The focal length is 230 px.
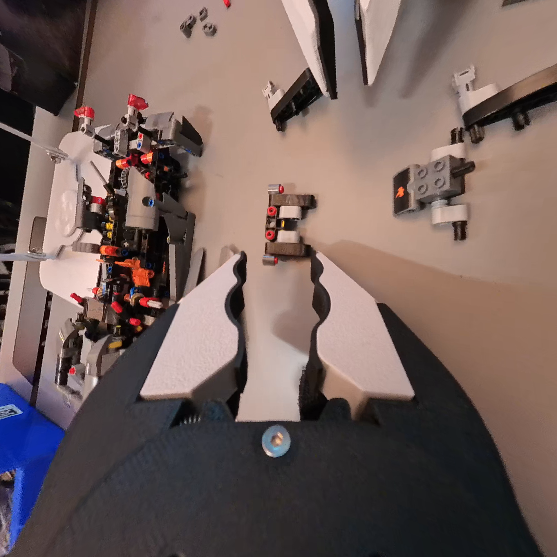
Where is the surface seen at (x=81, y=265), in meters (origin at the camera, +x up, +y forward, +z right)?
(0.017, 0.298, -0.251)

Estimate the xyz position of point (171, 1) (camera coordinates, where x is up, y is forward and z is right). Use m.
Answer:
(0.291, 0.246, -0.112)

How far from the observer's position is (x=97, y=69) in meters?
0.313

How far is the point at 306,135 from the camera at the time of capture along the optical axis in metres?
0.166

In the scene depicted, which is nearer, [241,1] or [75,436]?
[75,436]

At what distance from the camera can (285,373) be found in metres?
0.163

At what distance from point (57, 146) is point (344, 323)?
505mm

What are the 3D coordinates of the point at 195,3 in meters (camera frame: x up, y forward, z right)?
(0.268, 0.228, -0.081)

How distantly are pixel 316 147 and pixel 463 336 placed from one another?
5.68 inches

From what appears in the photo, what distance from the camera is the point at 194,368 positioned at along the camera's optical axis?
0.223ft

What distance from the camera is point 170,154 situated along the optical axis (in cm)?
23.3

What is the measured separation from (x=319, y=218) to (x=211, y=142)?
0.130 metres

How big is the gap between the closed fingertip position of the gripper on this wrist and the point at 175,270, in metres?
0.101

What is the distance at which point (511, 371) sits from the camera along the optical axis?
10.9cm

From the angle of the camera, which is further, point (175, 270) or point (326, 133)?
point (175, 270)

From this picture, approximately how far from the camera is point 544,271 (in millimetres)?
106

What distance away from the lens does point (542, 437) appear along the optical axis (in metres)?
0.103

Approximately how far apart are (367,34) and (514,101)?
7.4cm

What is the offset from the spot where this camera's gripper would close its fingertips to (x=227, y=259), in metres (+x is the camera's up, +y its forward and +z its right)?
(0.000, 0.030, -0.040)

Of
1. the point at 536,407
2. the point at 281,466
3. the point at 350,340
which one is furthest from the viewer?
the point at 536,407

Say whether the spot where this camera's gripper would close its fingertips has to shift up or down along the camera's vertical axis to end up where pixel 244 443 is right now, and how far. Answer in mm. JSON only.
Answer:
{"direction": "down", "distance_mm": 50}

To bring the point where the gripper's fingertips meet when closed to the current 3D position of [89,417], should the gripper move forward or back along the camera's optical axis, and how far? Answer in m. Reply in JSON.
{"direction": "back", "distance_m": 0.095}

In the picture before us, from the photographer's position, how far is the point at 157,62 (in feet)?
0.826

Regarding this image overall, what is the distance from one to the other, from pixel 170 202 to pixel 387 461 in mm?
206

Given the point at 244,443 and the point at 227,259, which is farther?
the point at 227,259

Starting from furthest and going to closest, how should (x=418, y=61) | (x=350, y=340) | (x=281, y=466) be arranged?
1. (x=418, y=61)
2. (x=350, y=340)
3. (x=281, y=466)

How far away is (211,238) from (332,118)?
127mm
